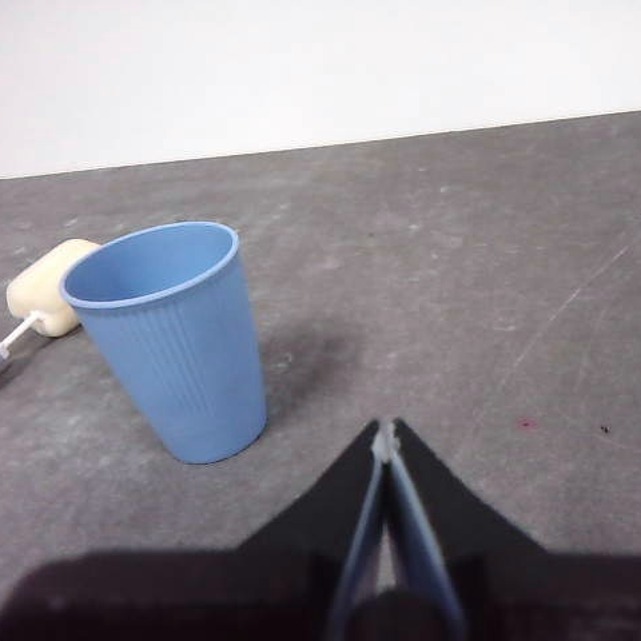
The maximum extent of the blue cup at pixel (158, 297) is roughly 4.8 inches.
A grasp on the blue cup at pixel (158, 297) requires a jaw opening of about 2.8 inches.
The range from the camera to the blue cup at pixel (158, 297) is 9.8 inches.
